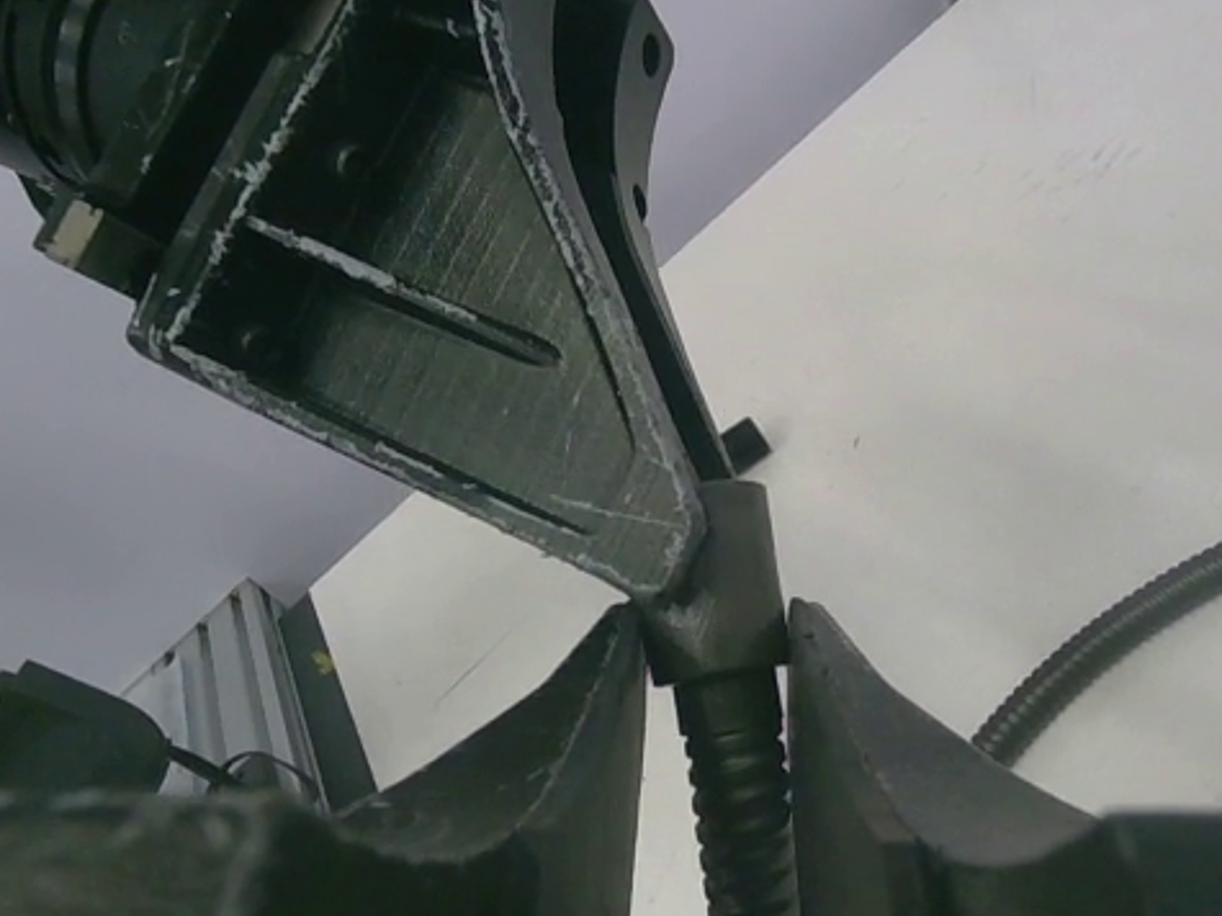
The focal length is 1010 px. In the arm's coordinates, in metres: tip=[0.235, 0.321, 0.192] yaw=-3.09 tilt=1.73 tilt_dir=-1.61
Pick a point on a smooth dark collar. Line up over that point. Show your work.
Smooth dark collar: pixel (742, 598)
Going straight down, the gripper lands at: (719, 625)
Error right in the picture ≈ 0.010 m
Error up in the picture ≈ -0.009 m (measured in the arm's xy plane; from this camera angle, the point appears above the landing spot)
Picture right, in the arm's axes = (cos(yaw), sin(yaw)) = (cos(-3.09), sin(-3.09)) = (-0.999, -0.052)
Picture up, in the arm's axes = (-sin(yaw), cos(yaw)) = (0.052, -0.999)
Move = error right × picture right + error up × picture up = 0.010 × (-0.999, -0.052) + (-0.009) × (0.052, -0.999) = (-0.010, 0.008) m
Target = tip + move = (0.235, 0.321) + (-0.010, 0.008) = (0.225, 0.329) m
Length of the move = √((-0.010)² + 0.008²) = 0.013 m
Already lined up (within 0.02 m)? 0.013 < 0.02, so yes
